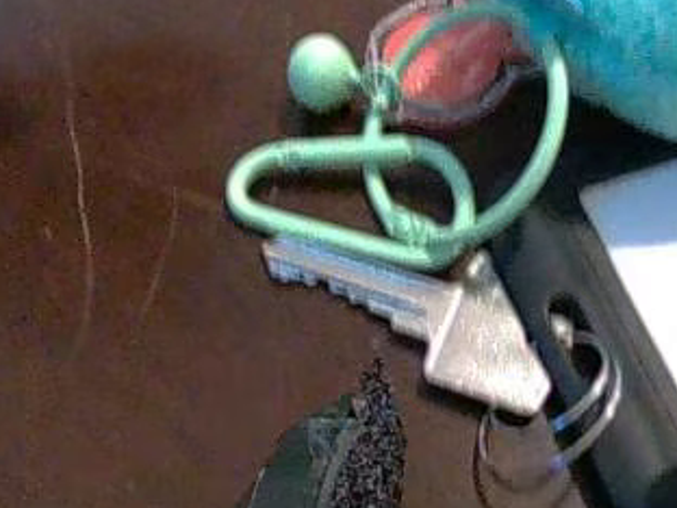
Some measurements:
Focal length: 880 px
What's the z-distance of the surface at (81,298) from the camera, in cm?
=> 14.5
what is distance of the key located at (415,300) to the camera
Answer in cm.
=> 13.2
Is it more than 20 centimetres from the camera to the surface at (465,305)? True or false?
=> false
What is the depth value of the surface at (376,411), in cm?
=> 9.7
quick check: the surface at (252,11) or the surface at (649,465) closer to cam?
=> surface at (649,465)
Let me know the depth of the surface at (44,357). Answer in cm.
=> 14.0
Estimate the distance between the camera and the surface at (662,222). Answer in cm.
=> 12.8
